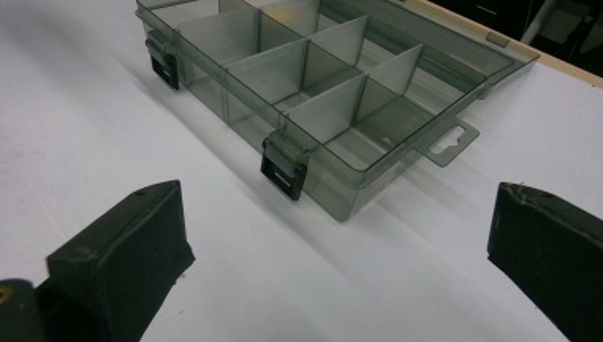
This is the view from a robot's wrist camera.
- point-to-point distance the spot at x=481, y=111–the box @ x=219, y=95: 19 cm
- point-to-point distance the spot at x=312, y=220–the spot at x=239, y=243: 4 cm
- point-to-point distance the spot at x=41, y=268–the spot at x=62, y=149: 7 cm
